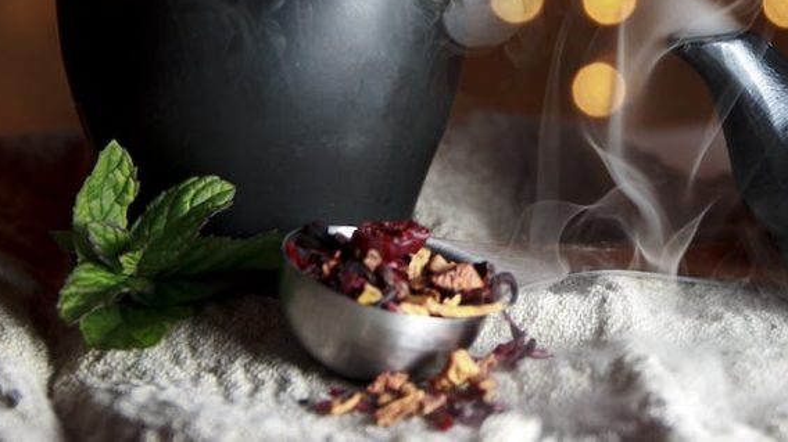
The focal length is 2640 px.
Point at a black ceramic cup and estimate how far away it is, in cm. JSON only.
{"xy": [260, 75], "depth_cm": 69.9}
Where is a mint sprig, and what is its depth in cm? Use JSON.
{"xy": [150, 255], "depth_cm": 67.3}
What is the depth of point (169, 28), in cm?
69.4
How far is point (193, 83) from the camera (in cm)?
69.6
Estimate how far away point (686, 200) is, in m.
0.753
